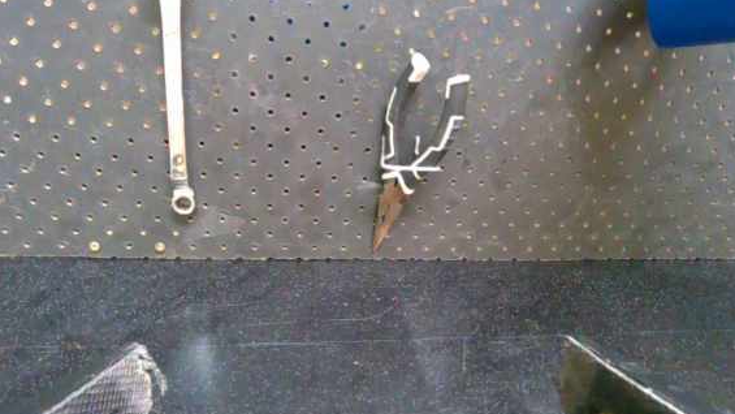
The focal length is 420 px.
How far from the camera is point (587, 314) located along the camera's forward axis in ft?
1.181

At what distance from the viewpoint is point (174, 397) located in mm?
246

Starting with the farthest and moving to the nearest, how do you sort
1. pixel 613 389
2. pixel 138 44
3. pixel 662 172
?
pixel 662 172 → pixel 138 44 → pixel 613 389

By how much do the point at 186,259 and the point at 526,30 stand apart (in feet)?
1.089

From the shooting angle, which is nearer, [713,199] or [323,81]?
[323,81]

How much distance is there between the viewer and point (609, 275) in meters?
0.415

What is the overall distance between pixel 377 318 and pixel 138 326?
17.4cm

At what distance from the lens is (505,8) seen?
1.038ft

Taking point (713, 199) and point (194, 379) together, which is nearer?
point (194, 379)

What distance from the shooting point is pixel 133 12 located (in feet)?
0.898

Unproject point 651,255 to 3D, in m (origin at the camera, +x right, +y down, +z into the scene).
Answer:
(0.290, 0.050, 0.447)

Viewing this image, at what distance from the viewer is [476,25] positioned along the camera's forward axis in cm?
31.8

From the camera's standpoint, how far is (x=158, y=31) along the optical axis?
0.923 feet

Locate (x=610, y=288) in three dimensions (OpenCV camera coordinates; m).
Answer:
(0.222, 0.075, 0.396)

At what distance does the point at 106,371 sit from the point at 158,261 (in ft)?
1.006

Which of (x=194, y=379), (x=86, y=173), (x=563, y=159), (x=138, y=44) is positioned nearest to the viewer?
(x=194, y=379)

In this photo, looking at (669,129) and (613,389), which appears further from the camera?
(669,129)

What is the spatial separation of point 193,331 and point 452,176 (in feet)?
0.786

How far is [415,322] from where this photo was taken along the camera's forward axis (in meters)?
0.328

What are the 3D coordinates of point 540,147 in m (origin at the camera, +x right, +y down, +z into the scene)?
(0.148, -0.051, 0.370)

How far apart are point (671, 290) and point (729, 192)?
0.384 ft

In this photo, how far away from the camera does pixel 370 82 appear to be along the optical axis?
32.2cm

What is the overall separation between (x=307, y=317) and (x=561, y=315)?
20.9 cm
